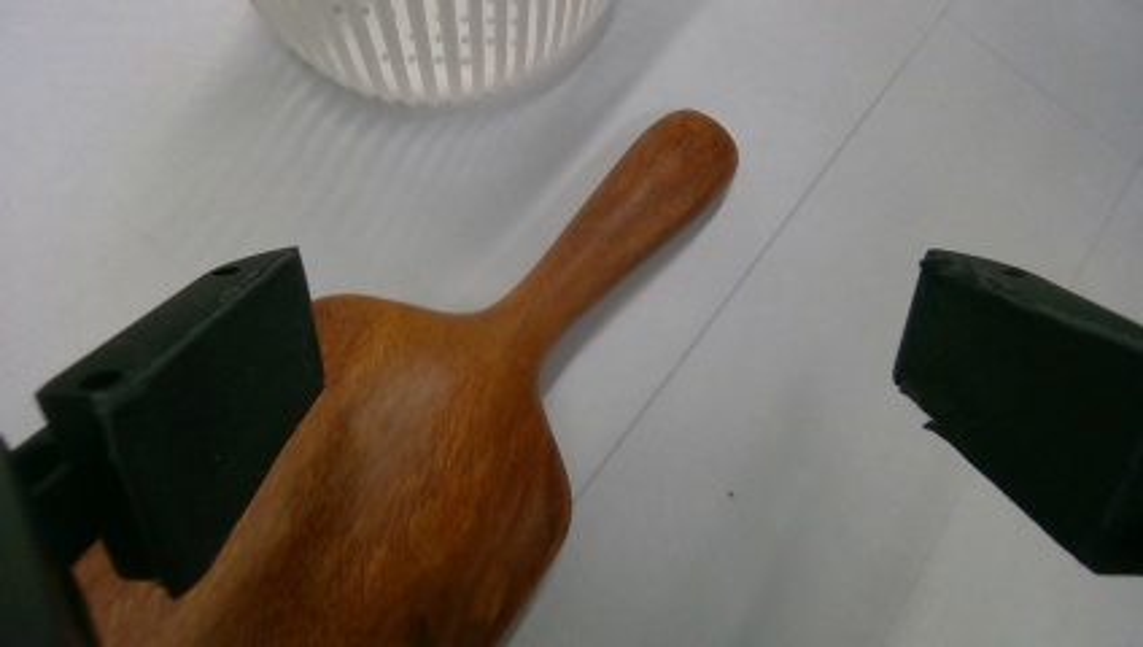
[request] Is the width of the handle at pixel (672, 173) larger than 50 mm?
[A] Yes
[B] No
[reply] [B]
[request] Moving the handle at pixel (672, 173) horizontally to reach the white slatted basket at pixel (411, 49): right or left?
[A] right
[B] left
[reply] [B]
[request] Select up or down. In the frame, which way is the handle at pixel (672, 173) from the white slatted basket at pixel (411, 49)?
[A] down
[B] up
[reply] [A]
